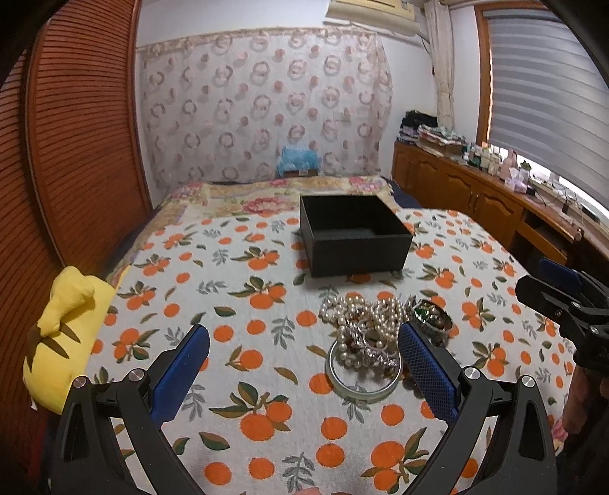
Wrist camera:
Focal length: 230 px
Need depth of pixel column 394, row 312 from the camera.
22.1 centimeters.
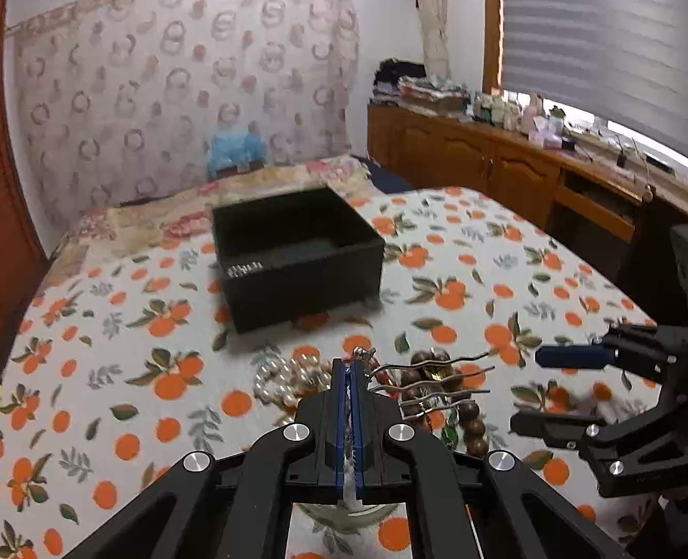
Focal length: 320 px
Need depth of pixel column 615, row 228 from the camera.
87.7 centimeters.
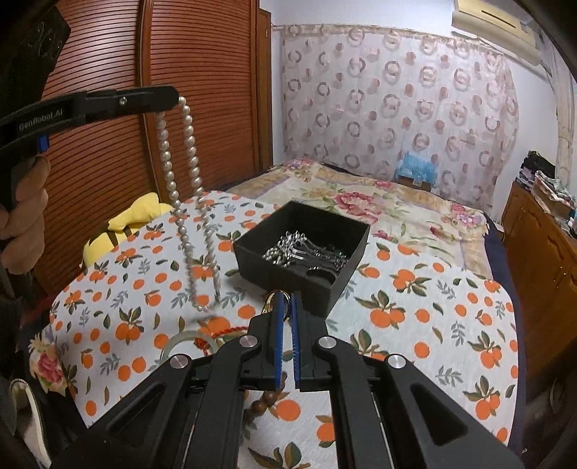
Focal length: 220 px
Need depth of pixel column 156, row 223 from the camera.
40.8 centimeters.
